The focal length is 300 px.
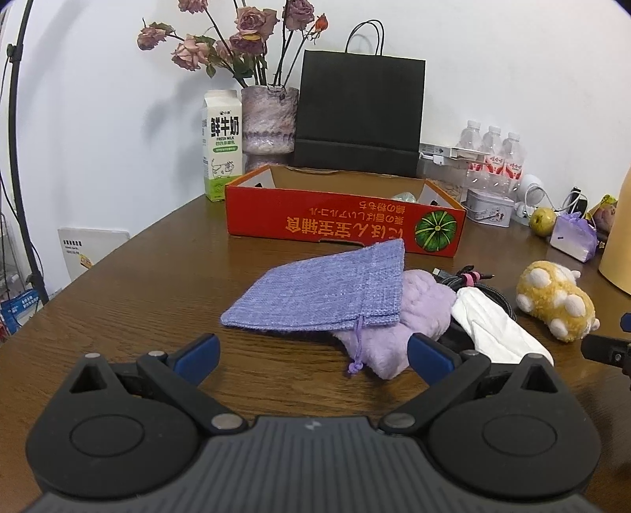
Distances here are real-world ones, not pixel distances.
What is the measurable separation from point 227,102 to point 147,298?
43.4cm

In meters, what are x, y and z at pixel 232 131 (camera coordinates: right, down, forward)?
(-0.161, -0.259, 0.525)

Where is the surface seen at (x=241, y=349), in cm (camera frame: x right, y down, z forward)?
(-5.3, 6.3, 20.5)

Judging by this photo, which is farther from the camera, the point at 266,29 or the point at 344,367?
the point at 266,29

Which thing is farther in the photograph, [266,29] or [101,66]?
[101,66]

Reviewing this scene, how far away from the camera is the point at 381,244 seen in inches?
9.53

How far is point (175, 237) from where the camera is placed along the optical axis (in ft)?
1.288

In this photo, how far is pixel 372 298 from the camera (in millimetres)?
191

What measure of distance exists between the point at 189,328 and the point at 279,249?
0.564ft

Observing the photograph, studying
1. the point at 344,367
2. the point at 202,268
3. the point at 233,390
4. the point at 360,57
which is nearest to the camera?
the point at 233,390

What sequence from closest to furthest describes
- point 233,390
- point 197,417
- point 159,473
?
point 159,473 < point 197,417 < point 233,390

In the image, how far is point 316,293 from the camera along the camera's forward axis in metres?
0.220

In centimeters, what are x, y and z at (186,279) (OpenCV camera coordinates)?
(-13.5, 1.7, 29.1)

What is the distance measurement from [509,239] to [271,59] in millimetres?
662

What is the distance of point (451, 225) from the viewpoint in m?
0.355

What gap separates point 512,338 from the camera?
18.4 centimetres

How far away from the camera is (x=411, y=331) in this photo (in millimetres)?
175

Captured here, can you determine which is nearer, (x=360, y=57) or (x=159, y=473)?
(x=159, y=473)

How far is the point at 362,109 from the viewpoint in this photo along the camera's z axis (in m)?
0.521

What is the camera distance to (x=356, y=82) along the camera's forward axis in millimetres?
500

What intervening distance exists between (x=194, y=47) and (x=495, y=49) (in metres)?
0.695

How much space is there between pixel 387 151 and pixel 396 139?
3.1cm

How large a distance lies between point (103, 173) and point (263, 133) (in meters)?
0.601
